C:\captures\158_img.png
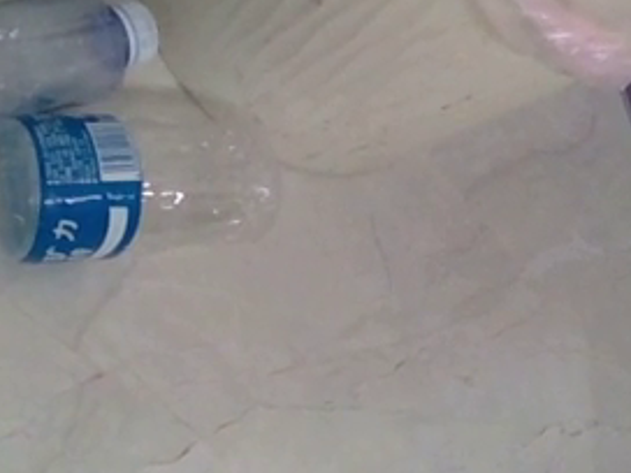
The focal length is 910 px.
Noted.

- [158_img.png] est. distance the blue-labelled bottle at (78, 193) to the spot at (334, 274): 17.9 cm
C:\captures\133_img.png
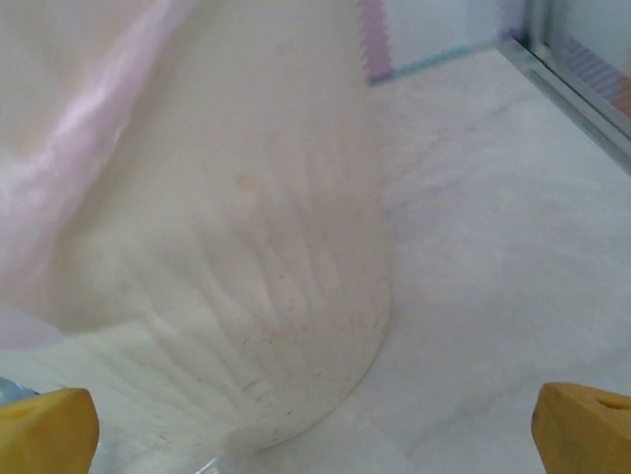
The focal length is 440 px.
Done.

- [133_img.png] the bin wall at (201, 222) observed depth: 11.4 cm
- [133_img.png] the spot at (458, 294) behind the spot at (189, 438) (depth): 6.9 cm
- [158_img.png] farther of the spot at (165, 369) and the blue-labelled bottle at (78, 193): the spot at (165, 369)
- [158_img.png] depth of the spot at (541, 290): 59.9 cm
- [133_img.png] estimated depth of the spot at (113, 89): 8.1 cm
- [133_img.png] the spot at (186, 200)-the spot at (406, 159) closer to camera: the spot at (186, 200)
